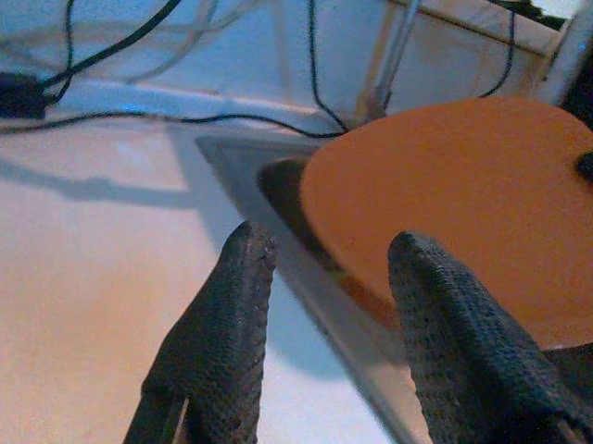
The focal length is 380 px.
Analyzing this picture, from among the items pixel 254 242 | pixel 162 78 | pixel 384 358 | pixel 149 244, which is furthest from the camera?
pixel 162 78

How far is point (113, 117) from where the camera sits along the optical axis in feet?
1.337

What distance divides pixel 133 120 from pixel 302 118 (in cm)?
22.6

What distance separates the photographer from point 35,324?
167mm

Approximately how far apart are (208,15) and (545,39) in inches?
22.07

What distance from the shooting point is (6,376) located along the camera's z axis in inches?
5.68

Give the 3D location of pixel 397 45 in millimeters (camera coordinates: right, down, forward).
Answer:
(134, -239, 495)

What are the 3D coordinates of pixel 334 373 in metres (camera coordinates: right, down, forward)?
(0.018, 0.073, 0.183)

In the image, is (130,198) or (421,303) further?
(130,198)

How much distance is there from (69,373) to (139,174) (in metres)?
0.200

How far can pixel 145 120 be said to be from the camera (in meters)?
0.425

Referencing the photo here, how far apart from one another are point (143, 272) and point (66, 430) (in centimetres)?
9.2

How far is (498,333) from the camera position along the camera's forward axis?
6.1cm

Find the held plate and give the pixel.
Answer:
[454,213]

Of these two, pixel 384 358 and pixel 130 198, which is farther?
pixel 130 198

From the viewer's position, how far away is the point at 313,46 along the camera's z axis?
48.4 cm

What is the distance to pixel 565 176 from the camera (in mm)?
265

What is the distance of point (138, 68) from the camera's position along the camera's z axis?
0.421 m
